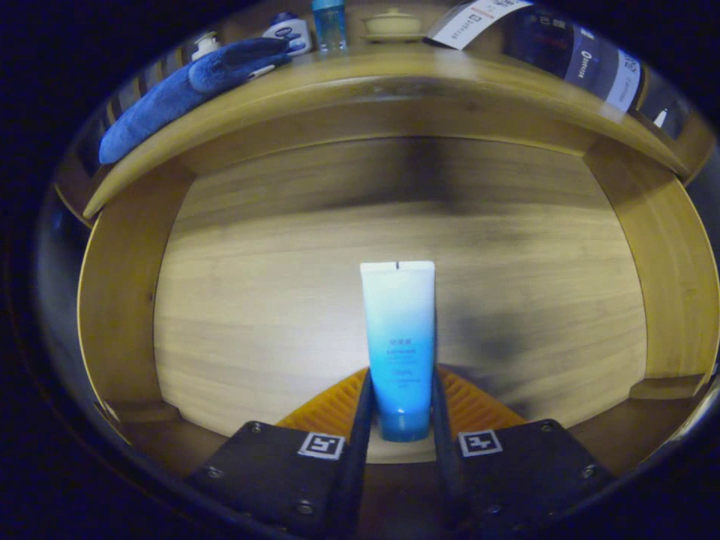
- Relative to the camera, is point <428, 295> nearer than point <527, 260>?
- yes
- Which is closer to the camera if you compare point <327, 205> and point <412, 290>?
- point <412, 290>
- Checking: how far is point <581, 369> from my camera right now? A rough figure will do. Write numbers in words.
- eleven centimetres
